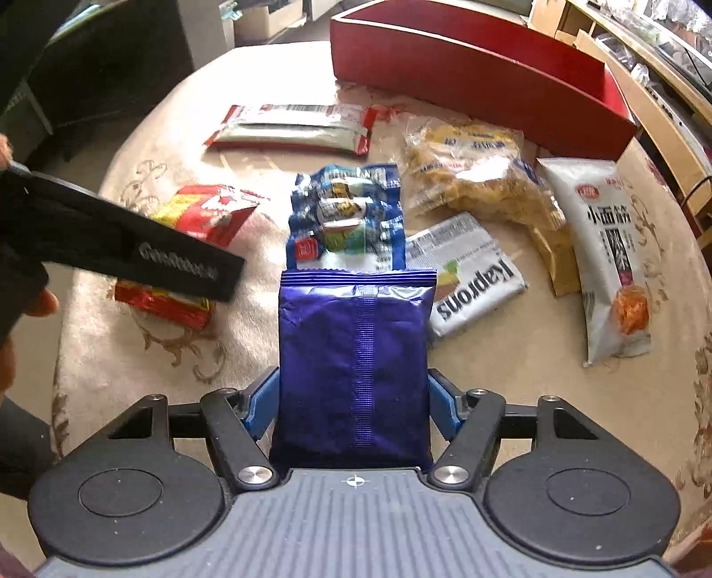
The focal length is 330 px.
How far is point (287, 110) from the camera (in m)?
0.234
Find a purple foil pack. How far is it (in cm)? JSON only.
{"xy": [354, 360], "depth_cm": 12.4}
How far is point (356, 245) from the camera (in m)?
0.173
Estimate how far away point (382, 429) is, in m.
0.116
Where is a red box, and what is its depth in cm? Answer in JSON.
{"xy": [481, 71], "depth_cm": 20.6}
